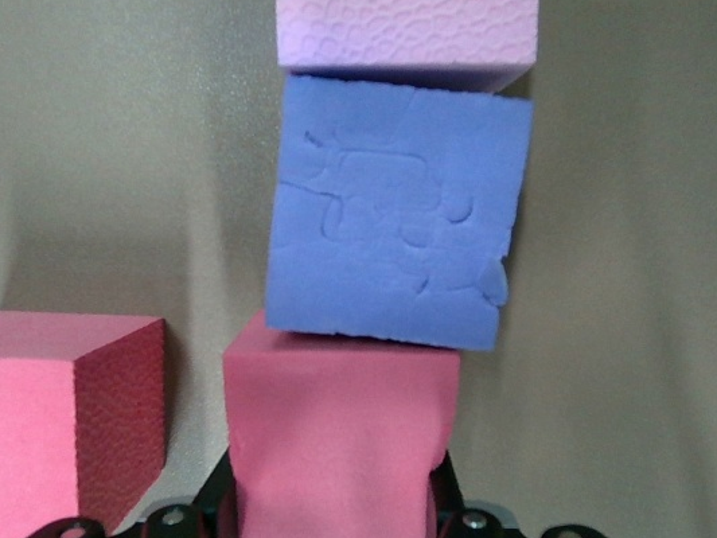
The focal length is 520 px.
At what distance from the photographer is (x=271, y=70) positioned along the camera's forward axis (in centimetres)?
18.0

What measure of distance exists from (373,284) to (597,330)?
0.344ft

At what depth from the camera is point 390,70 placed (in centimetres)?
12.4

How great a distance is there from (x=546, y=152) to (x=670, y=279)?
6.5cm

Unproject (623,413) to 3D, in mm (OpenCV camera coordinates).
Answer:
(99, 54, 190)

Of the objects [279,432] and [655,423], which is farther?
[655,423]

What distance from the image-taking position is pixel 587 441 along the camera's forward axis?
191 millimetres

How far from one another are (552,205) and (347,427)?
0.356 feet

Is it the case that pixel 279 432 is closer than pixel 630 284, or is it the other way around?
pixel 279 432

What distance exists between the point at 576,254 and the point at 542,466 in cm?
8.1

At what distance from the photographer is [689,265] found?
0.606ft

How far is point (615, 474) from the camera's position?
0.632 ft

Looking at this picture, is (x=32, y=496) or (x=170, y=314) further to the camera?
(x=170, y=314)

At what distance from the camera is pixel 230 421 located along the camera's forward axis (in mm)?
129

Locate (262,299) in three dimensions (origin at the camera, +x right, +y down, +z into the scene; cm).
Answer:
(-3.4, 1.1, 18.7)

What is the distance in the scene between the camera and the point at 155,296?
0.188m

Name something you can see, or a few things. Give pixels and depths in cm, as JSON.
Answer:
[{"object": "held block", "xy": [341, 455], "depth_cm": 13.1}, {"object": "purple block", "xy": [398, 213], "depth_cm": 12.6}]

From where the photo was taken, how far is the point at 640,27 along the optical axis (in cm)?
17.7
